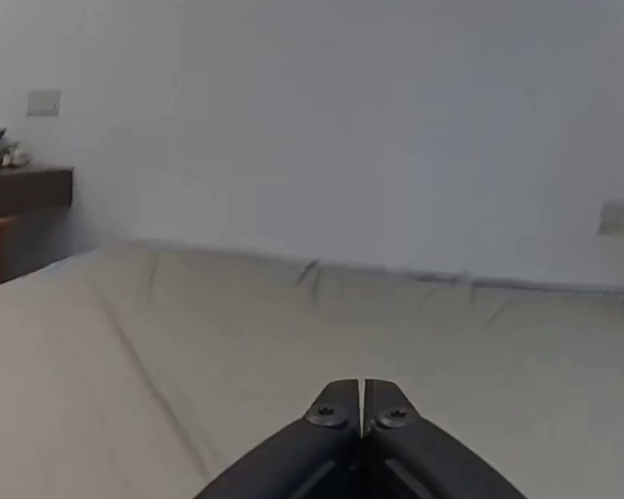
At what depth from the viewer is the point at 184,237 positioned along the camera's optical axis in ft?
5.05

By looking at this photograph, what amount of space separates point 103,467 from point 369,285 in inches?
37.51

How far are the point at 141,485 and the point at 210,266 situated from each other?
920 mm

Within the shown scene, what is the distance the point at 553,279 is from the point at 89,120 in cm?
174.3

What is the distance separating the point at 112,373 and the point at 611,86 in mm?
1602

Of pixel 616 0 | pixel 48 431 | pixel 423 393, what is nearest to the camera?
pixel 48 431

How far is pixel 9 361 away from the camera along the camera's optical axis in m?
0.66

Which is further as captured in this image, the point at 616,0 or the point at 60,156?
the point at 60,156

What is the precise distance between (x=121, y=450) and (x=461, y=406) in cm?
50.5

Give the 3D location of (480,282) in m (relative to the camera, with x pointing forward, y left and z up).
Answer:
(1.412, -0.548, -0.119)

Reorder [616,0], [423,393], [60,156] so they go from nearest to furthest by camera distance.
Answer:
[423,393] < [616,0] < [60,156]

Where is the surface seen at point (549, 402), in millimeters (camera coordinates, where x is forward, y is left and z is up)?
(671, -393, -273)

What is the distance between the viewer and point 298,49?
134.7 centimetres

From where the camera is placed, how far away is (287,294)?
117.4cm

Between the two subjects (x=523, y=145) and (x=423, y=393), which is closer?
(x=423, y=393)

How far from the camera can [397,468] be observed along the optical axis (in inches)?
3.24

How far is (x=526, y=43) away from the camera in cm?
123.0

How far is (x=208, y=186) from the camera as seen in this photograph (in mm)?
1487

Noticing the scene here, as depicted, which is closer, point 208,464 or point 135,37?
point 208,464

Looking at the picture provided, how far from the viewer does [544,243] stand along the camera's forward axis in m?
1.36

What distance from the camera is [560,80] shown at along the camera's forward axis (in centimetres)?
123.8

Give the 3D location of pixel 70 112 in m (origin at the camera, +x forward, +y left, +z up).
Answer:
(1.516, 0.933, 0.488)

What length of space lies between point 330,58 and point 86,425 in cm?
121.7
